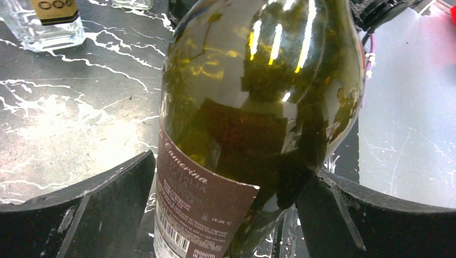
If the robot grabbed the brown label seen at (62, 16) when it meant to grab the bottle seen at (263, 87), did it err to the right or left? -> left
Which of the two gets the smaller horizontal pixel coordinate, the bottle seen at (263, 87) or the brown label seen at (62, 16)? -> the brown label
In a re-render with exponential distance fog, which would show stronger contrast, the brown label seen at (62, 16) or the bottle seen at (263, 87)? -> the bottle
